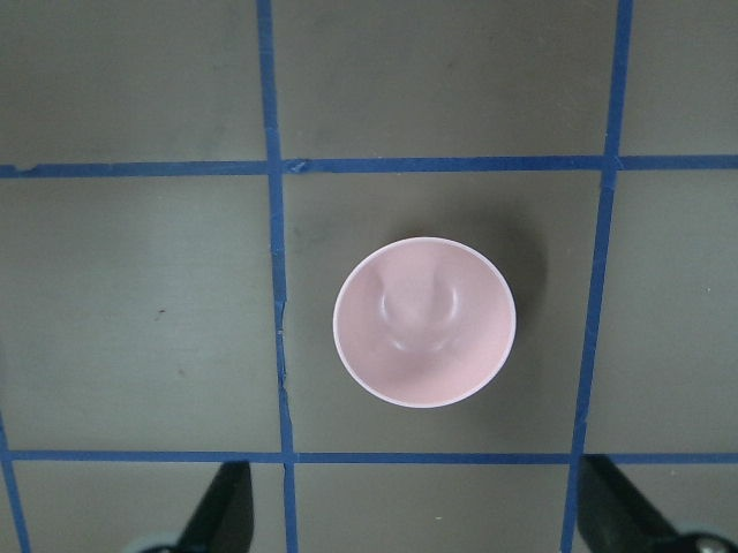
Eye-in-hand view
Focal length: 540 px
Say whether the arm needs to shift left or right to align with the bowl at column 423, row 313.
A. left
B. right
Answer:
B
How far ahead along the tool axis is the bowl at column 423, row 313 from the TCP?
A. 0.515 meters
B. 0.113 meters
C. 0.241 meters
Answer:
C
